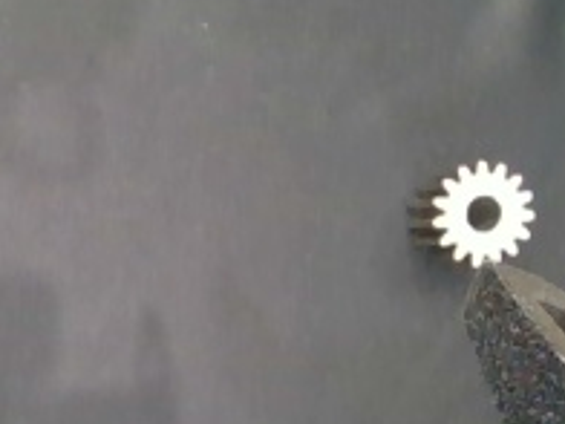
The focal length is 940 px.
Q: What's the distance from my viewpoint to the spot at column 44, row 255? Report lengths in cm. Format: JSON
A: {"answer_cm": 38}
Q: Give me the range from the camera to the spot at column 528, row 24. Report lengths in cm. Format: JSON
A: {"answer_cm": 45}
Q: Depth of the spot at column 33, row 269 from the viewer? Report lengths in cm. Format: JSON
A: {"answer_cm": 38}
Q: What's the camera's distance to the spot at column 154, row 376? Report lengths in cm. Format: JSON
A: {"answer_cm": 40}
Q: Camera distance of the spot at column 416, row 96? Report lengths in cm. Format: JSON
A: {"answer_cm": 43}
